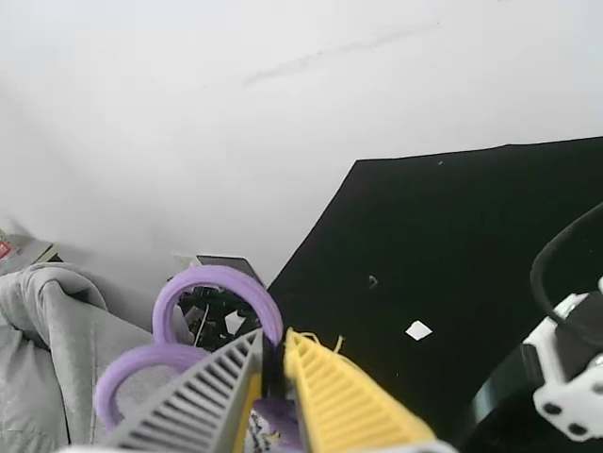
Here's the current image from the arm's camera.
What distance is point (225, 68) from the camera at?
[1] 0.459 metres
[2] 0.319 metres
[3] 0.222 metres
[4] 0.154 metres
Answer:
[1] 0.459 metres
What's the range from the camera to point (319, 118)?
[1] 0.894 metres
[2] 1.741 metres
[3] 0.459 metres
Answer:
[3] 0.459 metres
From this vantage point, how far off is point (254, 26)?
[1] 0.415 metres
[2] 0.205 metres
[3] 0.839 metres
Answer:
[1] 0.415 metres
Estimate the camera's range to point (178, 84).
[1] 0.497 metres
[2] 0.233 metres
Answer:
[1] 0.497 metres
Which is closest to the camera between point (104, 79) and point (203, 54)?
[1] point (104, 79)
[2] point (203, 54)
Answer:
[2] point (203, 54)
